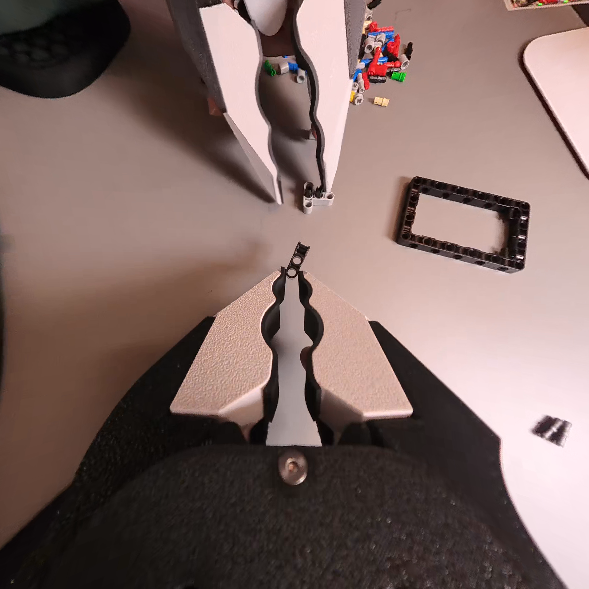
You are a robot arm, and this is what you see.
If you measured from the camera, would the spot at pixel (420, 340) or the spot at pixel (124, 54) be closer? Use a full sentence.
Looking at the spot at pixel (420, 340) and the spot at pixel (124, 54), what sits nearer the lens is the spot at pixel (420, 340).
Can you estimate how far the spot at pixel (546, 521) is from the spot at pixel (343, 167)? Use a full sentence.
The 3D distance between the spot at pixel (343, 167) and the spot at pixel (546, 521) comes to 26.8 centimetres.
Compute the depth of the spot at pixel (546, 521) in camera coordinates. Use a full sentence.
In this image, the depth of the spot at pixel (546, 521) is roughly 14.6 centimetres.
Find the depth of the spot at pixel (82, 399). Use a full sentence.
The z-distance from the camera to the spot at pixel (82, 399) is 16.4 centimetres.
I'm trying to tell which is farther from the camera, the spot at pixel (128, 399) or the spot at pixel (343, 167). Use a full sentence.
Of the spot at pixel (128, 399) and the spot at pixel (343, 167), the camera is farther from the spot at pixel (343, 167).
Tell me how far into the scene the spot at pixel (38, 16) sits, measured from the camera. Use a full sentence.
The distance between the camera and the spot at pixel (38, 16) comes out to 20.6 centimetres.
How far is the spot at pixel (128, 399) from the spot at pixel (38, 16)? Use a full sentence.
The spot at pixel (128, 399) and the spot at pixel (38, 16) sit about 34.0 centimetres from each other.
